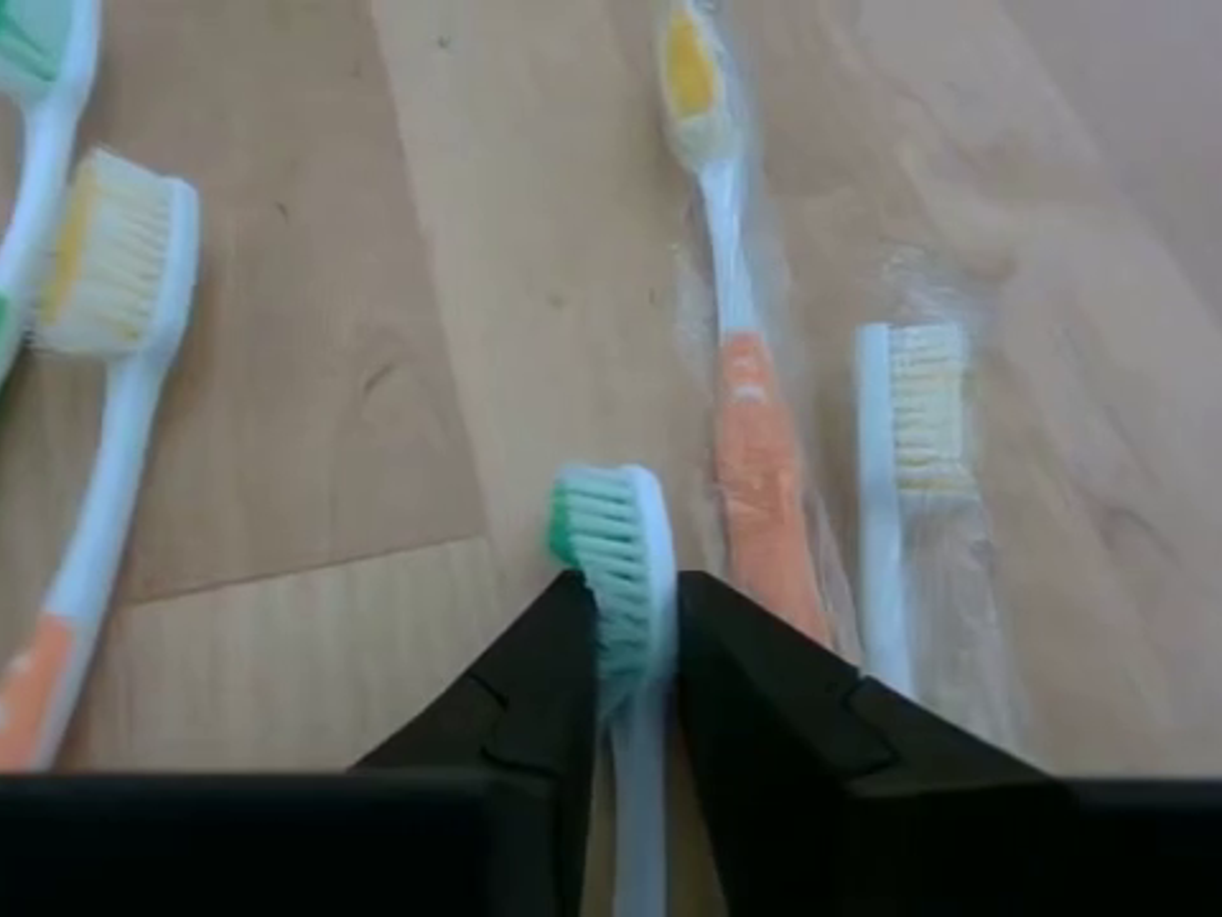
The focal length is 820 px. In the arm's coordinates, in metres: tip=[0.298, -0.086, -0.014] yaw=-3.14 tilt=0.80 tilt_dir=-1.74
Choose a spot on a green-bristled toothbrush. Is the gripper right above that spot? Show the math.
Green-bristled toothbrush: pixel (614, 546)
Where the gripper would land: (629, 601)
Error right in the picture ≈ -0.001 m
Error up in the picture ≈ 0.008 m
Picture right, in the arm's axes = (cos(yaw), sin(yaw)) = (cos(-3.14), sin(-3.14)) = (-1.000, -0.002)
Picture up, in the arm's axes = (-sin(yaw), cos(yaw)) = (0.002, -1.000)
Move = error right · picture right + error up · picture up = -0.001 · (-1.000, -0.002) + 0.008 · (0.002, -1.000) = (0.001, -0.008) m
Goal = tip + move = (0.298, -0.086) + (0.001, -0.008) = (0.299, -0.094) m
Length of the move = √(0.001² + (-0.008)²) = 0.008 m
Lined up (within 0.02 m)? 0.008 < 0.02, so yes
